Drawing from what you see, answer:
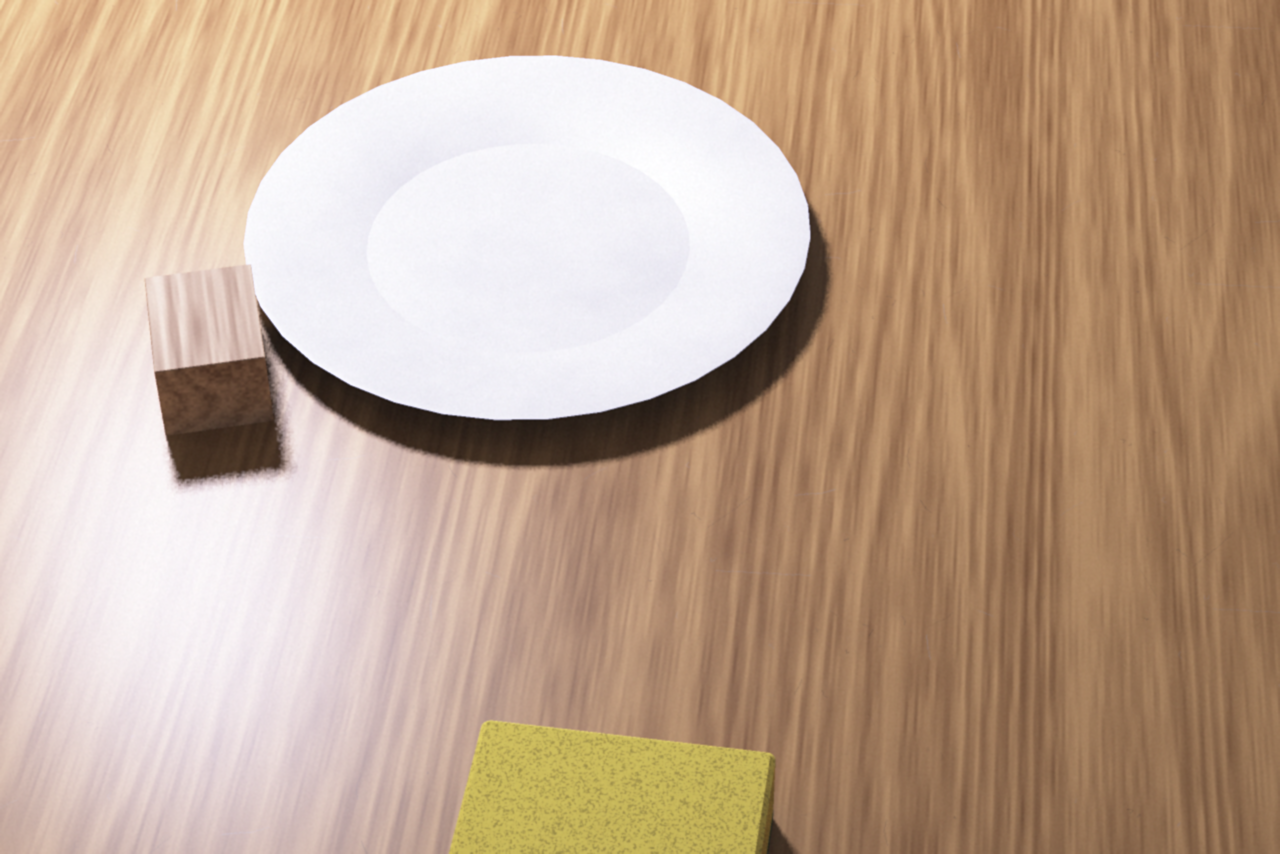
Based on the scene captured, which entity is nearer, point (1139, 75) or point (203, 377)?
point (203, 377)

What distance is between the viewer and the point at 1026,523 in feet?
3.632

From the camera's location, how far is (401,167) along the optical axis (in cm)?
126.5

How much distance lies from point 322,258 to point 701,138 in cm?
18.8

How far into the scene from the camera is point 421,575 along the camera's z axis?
108.9 centimetres

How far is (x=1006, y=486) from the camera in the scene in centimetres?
112.2

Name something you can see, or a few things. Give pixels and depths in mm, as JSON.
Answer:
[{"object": "block", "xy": [208, 349], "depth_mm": 1131}]

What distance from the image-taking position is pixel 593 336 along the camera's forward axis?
1.184 meters

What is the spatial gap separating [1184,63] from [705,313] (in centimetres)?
30.4

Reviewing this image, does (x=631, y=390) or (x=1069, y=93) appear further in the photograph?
(x=1069, y=93)

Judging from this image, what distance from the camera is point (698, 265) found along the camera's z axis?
1.214 m

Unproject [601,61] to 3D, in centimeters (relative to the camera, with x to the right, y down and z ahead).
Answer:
(-1.8, -17.4, 130.8)

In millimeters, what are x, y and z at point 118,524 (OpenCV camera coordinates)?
(-211, 39, 1111)

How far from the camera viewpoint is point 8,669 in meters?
1.055

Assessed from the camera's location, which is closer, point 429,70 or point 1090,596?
point 1090,596

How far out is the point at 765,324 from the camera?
1.172m

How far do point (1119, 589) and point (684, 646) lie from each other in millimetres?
174
